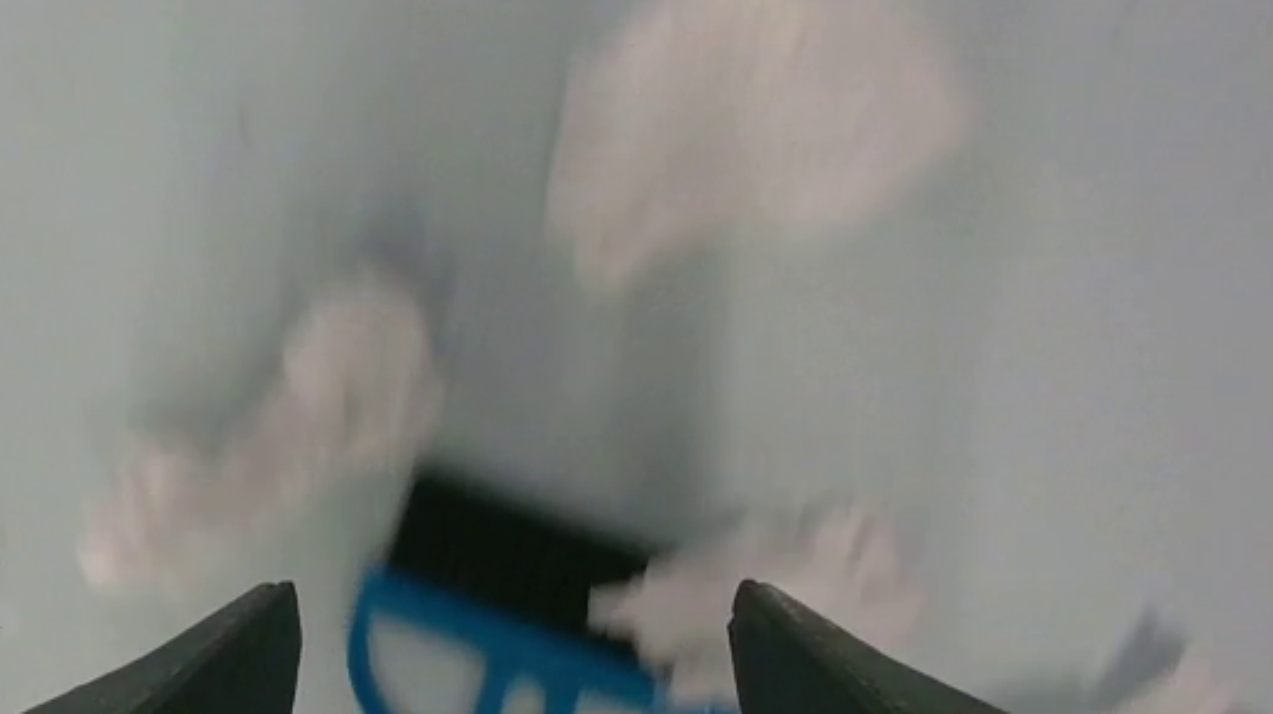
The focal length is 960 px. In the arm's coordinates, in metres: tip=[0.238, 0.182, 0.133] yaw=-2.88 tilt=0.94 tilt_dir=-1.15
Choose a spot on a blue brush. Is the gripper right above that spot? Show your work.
Blue brush: at (491, 576)
Spot straight below the gripper: (606, 573)
Offset right in the picture ≈ -0.031 m
Offset up in the picture ≈ -0.001 m
Picture right, in the arm's axes = (cos(yaw), sin(yaw)) = (cos(-2.88), sin(-2.88)) = (-0.966, -0.259)
Picture up, in the arm's axes = (-sin(yaw), cos(yaw)) = (0.259, -0.966)
Move = offset right × picture right + offset up × picture up = -0.031 × (-0.966, -0.259) + (-0.001) × (0.259, -0.966) = (0.030, 0.009) m
New position = tip + move = (0.238, 0.182) + (0.030, 0.009) = (0.268, 0.191) m
Length of the move = √(0.030² + 0.009²) = 0.031 m
Lined up (within 0.02 m)? 0.031 ≥ 0.02, so no
